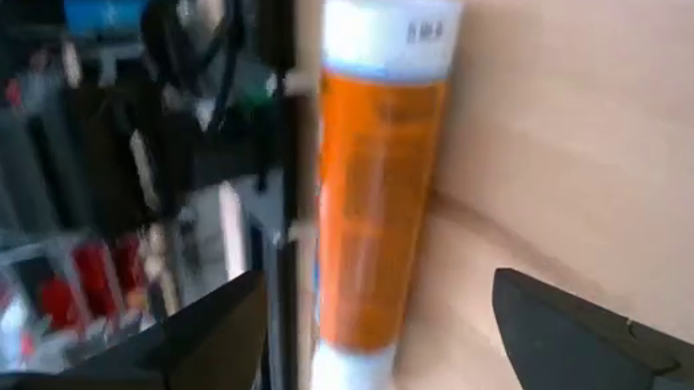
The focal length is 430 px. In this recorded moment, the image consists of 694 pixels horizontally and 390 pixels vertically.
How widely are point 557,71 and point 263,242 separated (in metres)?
0.278

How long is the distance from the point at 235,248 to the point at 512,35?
34.4 centimetres

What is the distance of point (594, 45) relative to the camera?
0.392ft

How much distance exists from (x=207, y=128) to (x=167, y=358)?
0.238 metres

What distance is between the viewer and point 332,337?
0.688 feet

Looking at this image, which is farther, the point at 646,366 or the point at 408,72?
the point at 408,72

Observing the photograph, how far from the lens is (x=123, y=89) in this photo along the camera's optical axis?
0.781 feet

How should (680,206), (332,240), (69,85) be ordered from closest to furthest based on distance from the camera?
(680,206) < (332,240) < (69,85)

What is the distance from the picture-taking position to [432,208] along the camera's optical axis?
18.9 cm

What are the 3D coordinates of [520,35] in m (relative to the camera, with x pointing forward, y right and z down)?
(0.137, 0.054, -0.050)

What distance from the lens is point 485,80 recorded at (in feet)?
0.497

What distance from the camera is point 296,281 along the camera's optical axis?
337mm

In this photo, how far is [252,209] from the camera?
1.096ft

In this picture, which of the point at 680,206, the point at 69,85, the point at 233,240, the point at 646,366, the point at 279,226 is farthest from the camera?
the point at 233,240

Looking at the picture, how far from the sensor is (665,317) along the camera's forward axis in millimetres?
119

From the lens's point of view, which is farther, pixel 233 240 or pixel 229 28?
pixel 233 240

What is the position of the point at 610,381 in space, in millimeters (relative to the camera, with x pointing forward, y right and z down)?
(66, 41, 29)

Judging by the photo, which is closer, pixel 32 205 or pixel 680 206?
pixel 680 206

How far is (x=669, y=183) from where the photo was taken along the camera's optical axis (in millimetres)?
111

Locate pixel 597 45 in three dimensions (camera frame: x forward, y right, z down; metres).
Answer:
(0.119, 0.068, -0.041)

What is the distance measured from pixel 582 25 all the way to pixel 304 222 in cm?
21.1

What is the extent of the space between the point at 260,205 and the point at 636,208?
0.248 m

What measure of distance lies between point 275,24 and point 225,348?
21.3 centimetres
